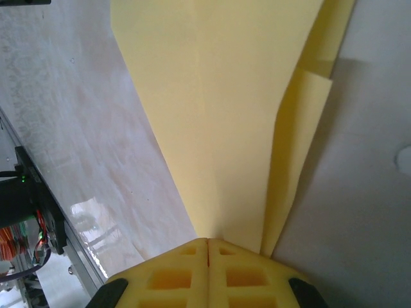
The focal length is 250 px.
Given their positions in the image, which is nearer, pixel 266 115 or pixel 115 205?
pixel 266 115

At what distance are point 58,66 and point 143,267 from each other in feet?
0.571

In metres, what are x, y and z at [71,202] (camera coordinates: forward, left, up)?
(0.248, 0.132, -0.045)

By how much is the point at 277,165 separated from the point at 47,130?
0.839 feet

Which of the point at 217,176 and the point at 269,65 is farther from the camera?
the point at 217,176

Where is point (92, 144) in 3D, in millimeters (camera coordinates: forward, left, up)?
(168, 76, 8)

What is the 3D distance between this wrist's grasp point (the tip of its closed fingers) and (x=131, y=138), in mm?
67

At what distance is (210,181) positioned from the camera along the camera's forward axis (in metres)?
0.087

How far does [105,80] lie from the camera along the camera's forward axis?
132mm

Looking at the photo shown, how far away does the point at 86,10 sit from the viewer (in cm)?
13.0

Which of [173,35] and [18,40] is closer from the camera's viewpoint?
[173,35]

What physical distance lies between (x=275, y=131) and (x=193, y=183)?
4.1 centimetres

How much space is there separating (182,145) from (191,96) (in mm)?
19

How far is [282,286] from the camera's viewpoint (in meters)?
0.060

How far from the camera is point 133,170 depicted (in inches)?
5.18

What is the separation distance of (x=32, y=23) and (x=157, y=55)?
7.21 inches

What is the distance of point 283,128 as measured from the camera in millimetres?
63

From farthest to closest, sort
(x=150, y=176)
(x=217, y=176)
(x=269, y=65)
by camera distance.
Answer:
1. (x=150, y=176)
2. (x=217, y=176)
3. (x=269, y=65)

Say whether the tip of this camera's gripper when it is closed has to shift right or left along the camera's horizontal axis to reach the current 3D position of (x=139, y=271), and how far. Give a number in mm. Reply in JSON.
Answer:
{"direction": "left", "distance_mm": 18}

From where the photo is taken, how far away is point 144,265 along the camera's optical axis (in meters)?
0.071

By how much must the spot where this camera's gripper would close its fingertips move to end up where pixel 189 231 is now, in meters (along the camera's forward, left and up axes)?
(0.014, 0.007, 0.003)

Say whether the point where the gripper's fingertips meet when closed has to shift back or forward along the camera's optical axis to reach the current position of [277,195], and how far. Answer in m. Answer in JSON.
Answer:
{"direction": "back", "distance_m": 0.024}

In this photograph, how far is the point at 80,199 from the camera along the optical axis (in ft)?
0.716

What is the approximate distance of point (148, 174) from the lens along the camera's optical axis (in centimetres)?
12.1

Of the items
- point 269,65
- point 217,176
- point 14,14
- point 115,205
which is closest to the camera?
point 269,65

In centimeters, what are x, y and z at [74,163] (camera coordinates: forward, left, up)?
(20.8, 10.8, -0.6)

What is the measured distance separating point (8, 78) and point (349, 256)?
0.443 metres
